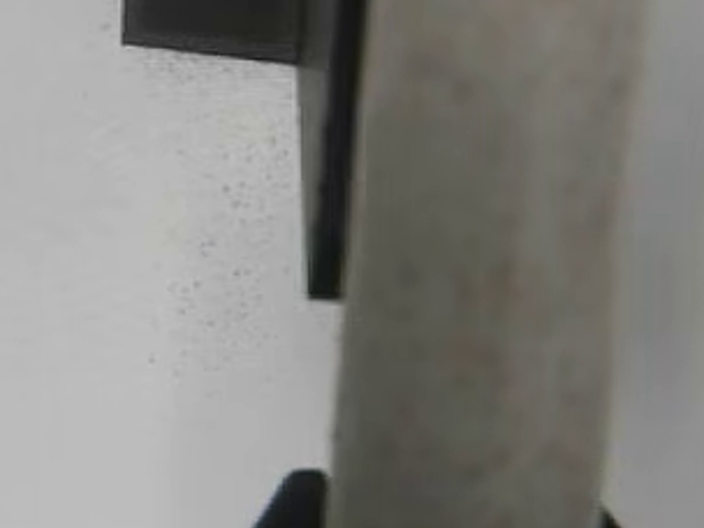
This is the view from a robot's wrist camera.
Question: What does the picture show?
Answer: A blurry, greyish-beige long object fills much of the close-up view, with a dark angular object partly behind it and a pale surface scattered with small dark specks.

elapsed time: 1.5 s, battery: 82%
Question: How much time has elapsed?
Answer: The elapsed time is 1.5 s.

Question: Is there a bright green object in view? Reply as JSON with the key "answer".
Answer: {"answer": "no"}

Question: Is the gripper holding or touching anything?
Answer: It seems to be holding a long greyish-beige object, though the view is too close and blurry to be certain.

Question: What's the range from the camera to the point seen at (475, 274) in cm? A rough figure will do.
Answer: The image puts the point seen at (475, 274) at a depth of 7 centimeters.

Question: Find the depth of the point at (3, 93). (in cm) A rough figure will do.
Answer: From where the picture was taken, the point at (3, 93) is about 21 centimeters away.

